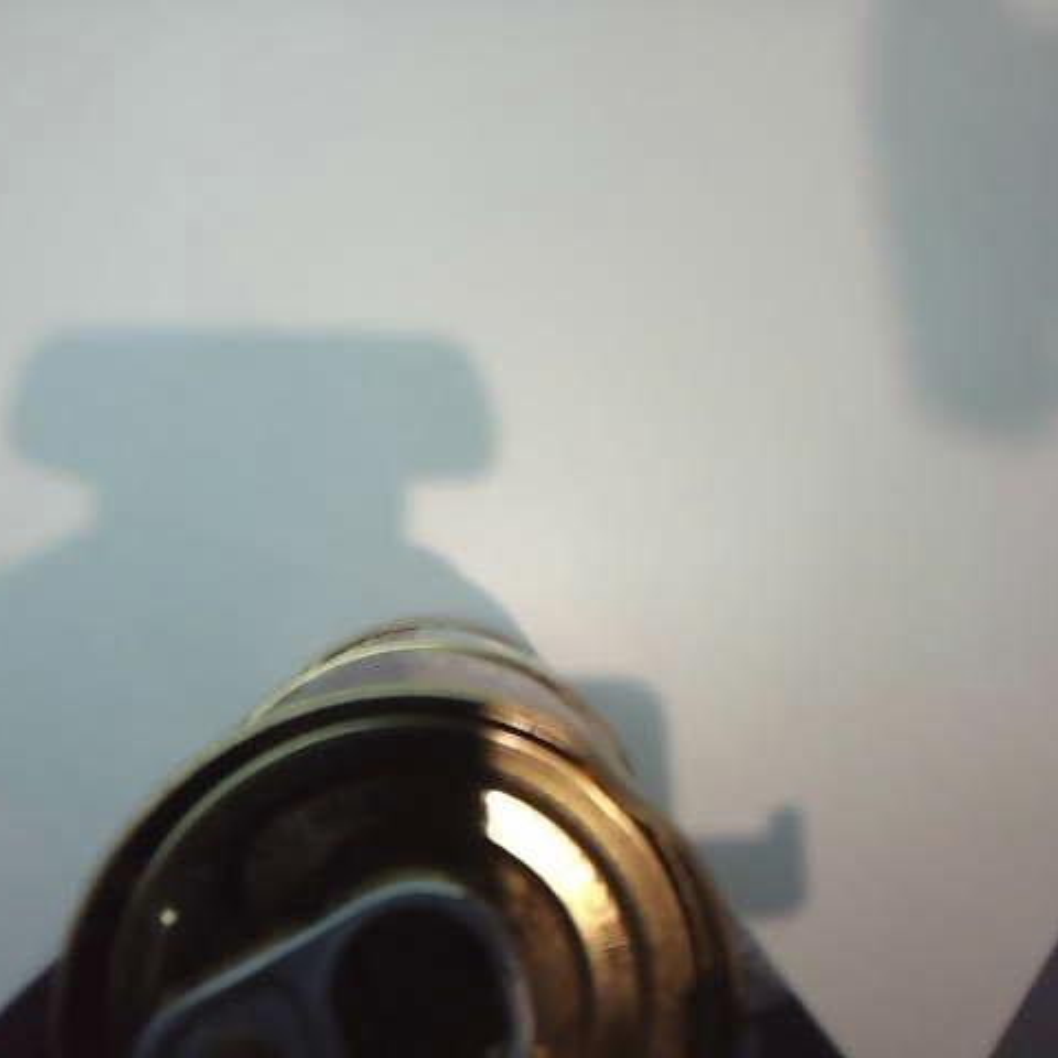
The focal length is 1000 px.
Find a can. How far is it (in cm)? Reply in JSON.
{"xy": [422, 865], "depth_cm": 8.1}
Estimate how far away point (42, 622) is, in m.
0.181
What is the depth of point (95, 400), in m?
0.183
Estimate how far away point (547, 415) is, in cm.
19.1
